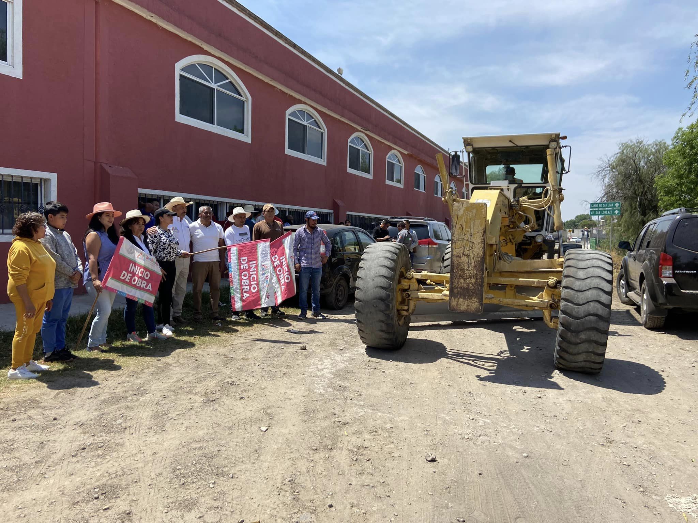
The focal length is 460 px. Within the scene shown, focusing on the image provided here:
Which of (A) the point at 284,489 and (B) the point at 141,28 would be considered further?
(B) the point at 141,28

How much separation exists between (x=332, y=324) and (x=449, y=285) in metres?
2.73

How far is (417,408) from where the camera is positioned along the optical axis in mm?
3965

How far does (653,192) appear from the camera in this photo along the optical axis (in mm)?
24938

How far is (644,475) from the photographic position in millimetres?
2969

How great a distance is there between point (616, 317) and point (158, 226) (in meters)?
7.94

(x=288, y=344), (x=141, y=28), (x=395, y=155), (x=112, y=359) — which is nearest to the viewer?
(x=112, y=359)

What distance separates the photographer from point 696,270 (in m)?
6.53

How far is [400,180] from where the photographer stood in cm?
2348

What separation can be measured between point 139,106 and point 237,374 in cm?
708

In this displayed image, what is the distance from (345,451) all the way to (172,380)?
219 centimetres

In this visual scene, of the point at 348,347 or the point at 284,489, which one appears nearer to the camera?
the point at 284,489

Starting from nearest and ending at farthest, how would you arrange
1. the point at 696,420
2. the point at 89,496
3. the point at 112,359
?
1. the point at 89,496
2. the point at 696,420
3. the point at 112,359

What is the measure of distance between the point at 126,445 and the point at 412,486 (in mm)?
1980

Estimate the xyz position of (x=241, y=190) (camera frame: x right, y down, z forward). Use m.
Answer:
(-2.85, -1.87, 12.29)

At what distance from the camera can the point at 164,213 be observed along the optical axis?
20.9 ft

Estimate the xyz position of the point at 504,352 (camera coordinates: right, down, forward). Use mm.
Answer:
(1924, 1134, 5758)

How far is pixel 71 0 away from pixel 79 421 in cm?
787

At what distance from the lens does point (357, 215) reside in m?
19.0

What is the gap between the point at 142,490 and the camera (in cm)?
270

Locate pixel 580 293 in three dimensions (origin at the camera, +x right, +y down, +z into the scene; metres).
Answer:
(2.32, 0.32, 4.66)

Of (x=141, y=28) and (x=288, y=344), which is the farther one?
(x=141, y=28)

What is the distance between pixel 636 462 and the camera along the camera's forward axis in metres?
3.12
